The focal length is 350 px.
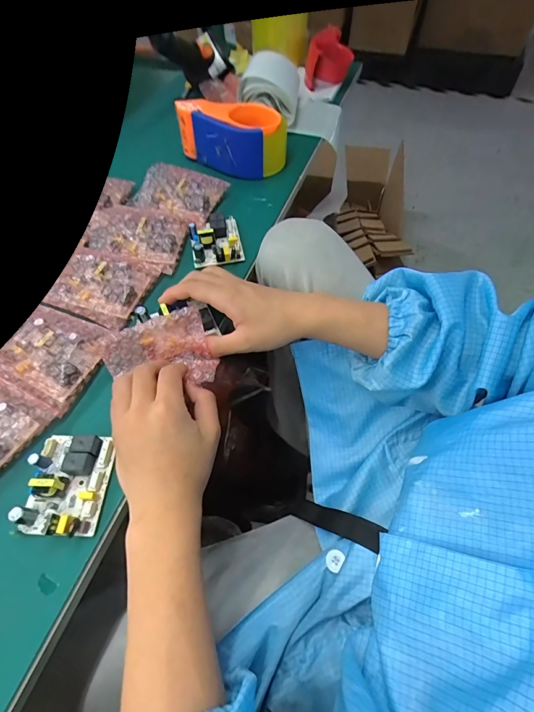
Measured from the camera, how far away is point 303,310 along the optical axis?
1.097 ft

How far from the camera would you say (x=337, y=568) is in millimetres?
345

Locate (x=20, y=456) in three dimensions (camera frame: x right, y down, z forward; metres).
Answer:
(-0.219, 0.089, 0.310)

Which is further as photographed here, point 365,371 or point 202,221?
point 202,221

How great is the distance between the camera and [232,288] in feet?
1.129

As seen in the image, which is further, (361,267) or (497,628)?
(361,267)

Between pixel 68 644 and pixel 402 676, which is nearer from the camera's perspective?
pixel 402 676

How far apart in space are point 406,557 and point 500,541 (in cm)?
6.5

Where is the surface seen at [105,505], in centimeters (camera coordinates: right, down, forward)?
(-13.4, 12.4, 29.0)

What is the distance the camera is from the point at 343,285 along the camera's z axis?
1.268ft

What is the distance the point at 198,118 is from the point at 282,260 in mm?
282

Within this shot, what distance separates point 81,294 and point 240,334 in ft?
0.633

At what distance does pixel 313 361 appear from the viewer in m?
0.407

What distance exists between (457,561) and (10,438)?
1.205 feet

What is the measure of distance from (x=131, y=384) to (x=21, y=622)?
0.185 m

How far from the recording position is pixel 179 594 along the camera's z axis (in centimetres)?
22.9

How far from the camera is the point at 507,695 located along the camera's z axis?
0.184 metres

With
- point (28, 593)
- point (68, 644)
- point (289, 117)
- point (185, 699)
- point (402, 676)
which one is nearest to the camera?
point (185, 699)

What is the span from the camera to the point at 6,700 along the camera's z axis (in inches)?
9.25

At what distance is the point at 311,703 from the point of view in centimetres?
30.9

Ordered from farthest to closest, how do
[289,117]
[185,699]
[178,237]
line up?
1. [289,117]
2. [178,237]
3. [185,699]

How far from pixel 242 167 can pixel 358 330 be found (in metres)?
0.336

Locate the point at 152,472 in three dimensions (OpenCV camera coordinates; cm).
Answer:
(-8.7, 8.9, 26.6)
